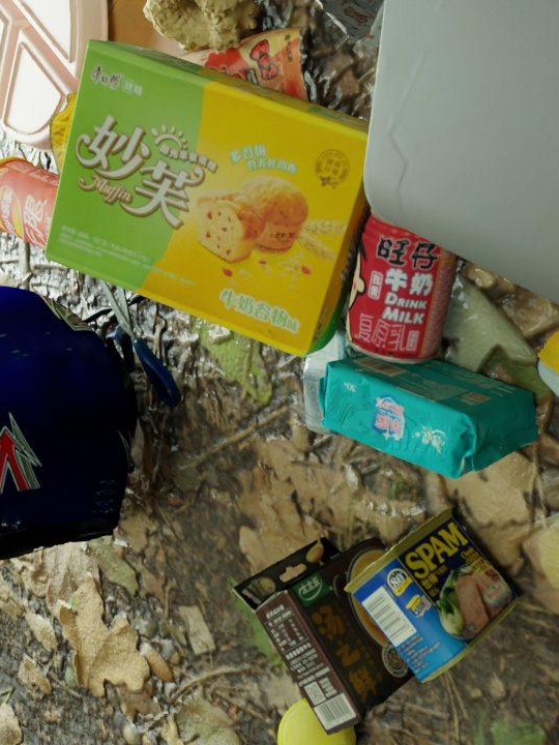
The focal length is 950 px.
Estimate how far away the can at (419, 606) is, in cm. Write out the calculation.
Edge pixels: (385, 637), (486, 555)
Real size ≈ 9.0 cm
Apparent size = √((486 − 385)² + (637 − 555)²) = 130 px
Distance = focal length × real size / apparent size = 950 × 9.0 / 130 = 65.8 cm
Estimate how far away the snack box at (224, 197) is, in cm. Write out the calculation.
Edge pixels: (65, 147), (353, 246)
Real size ≈ 21.1 cm
Apparent size = √((353 − 65)² + (246 − 147)²) = 305 px
Distance = focal length × real size / apparent size = 950 × 21.1 / 305 = 65.7 cm
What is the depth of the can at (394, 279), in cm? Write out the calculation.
Edge pixels: (412, 233), (383, 360)
Real size ≈ 8.7 cm
Apparent size = √((412 − 383)² + (360 − 233)²) = 130 px
Distance = focal length × real size / apparent size = 950 × 8.7 / 130 = 63.6 cm
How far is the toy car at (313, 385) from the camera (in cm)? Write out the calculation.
Edge pixels: (340, 328), (319, 434)
Real size ≈ 8.2 cm
Apparent size = √((340 − 319)² + (434 − 328)²) = 108 px
Distance = focal length × real size / apparent size = 950 × 8.2 / 108 = 72.1 cm
